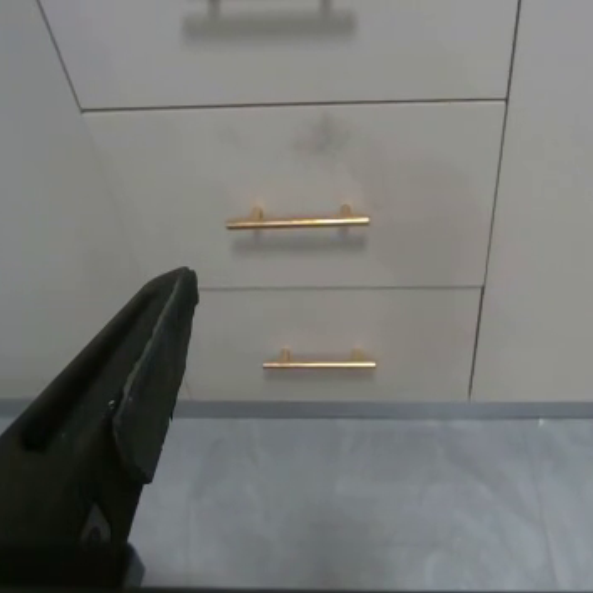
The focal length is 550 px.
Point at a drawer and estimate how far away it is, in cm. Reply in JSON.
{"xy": [156, 52], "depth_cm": 48.4}
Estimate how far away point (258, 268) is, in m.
0.65
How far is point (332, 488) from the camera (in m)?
0.80
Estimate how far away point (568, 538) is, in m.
0.74
